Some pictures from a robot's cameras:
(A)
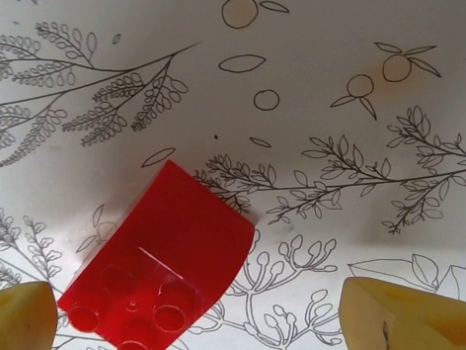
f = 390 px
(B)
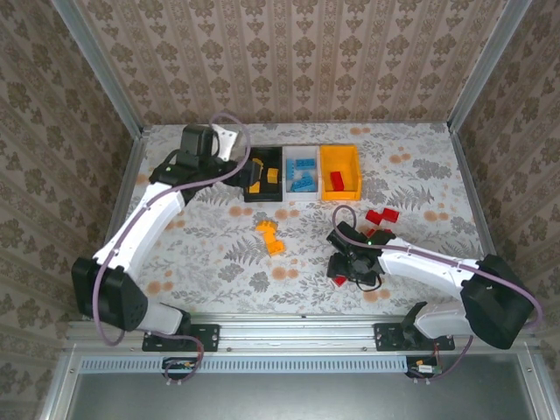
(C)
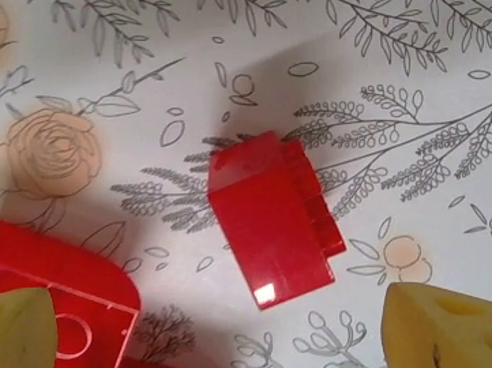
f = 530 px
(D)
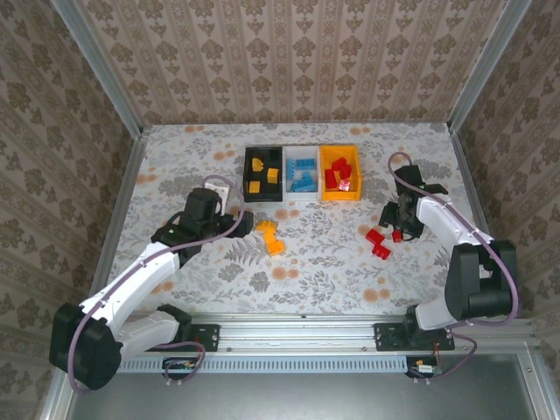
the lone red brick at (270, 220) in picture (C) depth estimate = 13 centimeters.
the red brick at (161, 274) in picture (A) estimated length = 5 centimeters.
